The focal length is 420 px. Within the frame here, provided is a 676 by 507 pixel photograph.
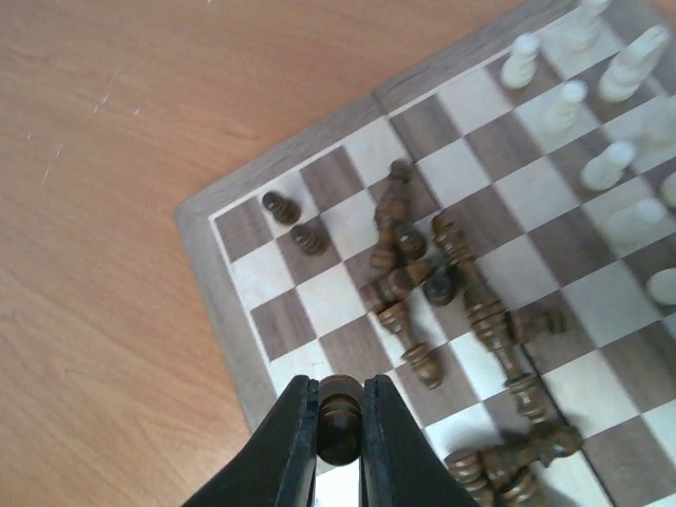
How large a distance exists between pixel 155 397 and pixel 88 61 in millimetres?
279

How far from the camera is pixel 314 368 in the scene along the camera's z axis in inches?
8.51

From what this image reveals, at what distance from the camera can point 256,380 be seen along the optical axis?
22.3 centimetres

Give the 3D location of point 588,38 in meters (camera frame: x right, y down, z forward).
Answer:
(0.129, -0.109, 0.209)

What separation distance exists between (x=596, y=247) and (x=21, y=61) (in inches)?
18.34

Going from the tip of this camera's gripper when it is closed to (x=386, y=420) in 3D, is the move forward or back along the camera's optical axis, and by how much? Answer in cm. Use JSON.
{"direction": "back", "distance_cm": 2.9}

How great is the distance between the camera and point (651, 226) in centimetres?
17.2

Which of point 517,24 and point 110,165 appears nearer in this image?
point 517,24

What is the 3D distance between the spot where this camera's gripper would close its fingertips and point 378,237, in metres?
0.123

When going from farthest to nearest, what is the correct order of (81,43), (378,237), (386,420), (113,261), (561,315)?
(81,43) > (113,261) > (378,237) > (561,315) > (386,420)

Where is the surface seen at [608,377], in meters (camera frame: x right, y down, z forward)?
(0.121, 0.056, 0.182)

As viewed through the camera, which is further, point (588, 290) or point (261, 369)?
point (261, 369)

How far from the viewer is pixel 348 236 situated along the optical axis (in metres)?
0.226

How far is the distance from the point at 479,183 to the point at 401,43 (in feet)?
0.394

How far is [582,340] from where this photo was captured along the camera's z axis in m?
0.187

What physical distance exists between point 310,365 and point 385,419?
15.5cm

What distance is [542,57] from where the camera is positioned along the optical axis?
0.219 meters

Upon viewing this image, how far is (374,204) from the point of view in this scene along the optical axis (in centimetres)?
22.6

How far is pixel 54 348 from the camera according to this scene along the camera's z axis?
0.289 metres

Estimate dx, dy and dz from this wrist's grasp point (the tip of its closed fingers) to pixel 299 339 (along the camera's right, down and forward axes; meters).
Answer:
(-0.022, 0.014, 0.126)

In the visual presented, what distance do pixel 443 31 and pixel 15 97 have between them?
35.8 cm

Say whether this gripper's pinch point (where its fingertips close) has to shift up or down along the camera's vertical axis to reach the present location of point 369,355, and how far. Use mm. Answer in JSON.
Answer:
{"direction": "down", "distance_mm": 20}

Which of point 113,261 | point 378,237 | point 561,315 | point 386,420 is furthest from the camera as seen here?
point 113,261

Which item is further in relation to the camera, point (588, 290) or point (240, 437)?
point (240, 437)

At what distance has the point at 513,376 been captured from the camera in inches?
7.08

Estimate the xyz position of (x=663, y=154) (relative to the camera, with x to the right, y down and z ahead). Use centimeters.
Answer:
(15.6, -4.6, 19.5)

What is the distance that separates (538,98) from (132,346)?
28.7cm
